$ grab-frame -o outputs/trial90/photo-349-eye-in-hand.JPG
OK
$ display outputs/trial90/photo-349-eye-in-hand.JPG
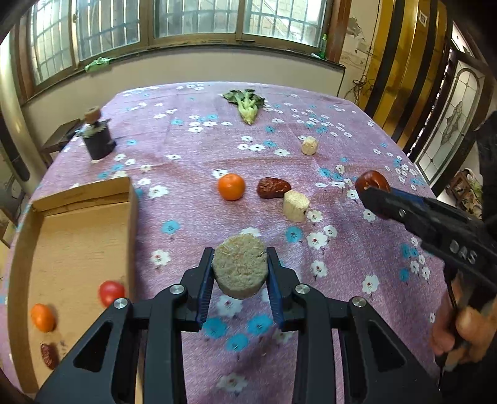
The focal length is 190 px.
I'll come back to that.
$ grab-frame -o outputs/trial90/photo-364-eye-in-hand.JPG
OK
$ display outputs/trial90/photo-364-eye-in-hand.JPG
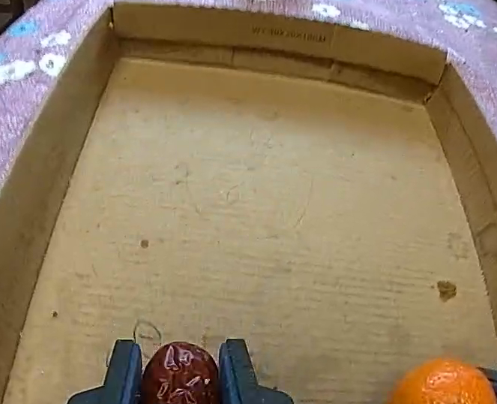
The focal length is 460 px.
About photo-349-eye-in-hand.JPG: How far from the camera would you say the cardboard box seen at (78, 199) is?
approximately 195 mm
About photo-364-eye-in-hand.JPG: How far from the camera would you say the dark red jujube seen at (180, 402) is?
approximately 100 mm
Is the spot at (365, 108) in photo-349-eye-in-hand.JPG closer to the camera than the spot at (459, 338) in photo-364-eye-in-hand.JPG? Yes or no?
no
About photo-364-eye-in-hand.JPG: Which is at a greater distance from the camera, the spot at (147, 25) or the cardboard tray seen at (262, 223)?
the spot at (147, 25)
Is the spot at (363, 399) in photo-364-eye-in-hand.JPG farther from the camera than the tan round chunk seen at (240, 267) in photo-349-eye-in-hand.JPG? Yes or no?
yes
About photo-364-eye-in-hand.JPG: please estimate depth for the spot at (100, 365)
approximately 141 mm
